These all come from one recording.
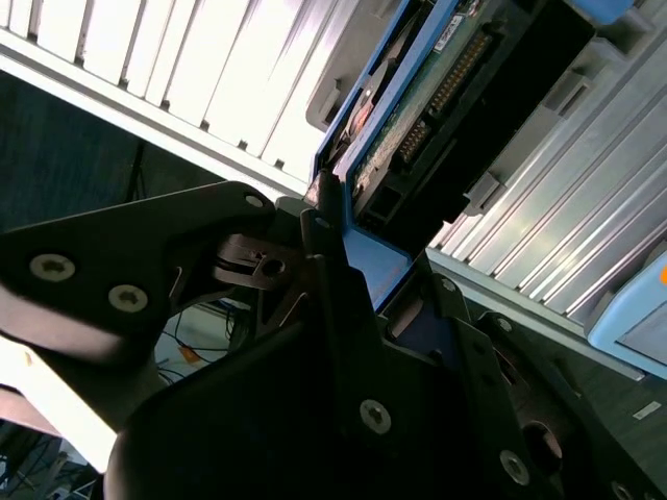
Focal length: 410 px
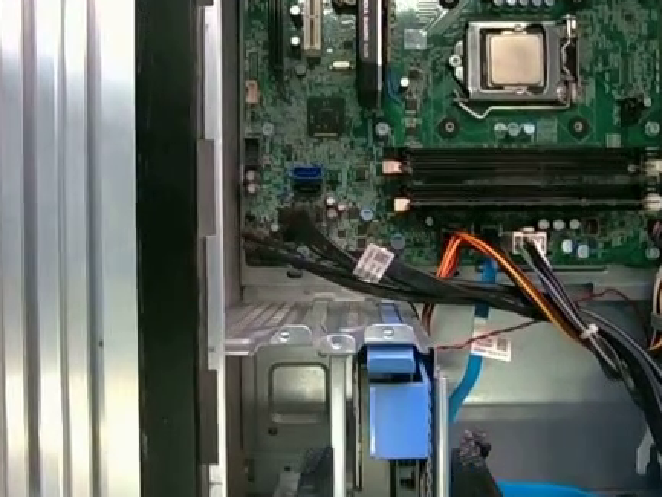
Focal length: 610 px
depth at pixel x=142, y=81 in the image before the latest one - 0.37 metres.
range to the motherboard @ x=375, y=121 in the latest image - 0.35 metres.
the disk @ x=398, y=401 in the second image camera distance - 0.21 metres.
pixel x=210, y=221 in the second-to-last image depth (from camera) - 0.10 metres.
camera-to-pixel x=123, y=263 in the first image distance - 0.08 metres.
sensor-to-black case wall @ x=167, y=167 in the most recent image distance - 0.19 metres.
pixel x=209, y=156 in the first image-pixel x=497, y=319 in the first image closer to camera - Pixel x=497, y=319 in the first image.
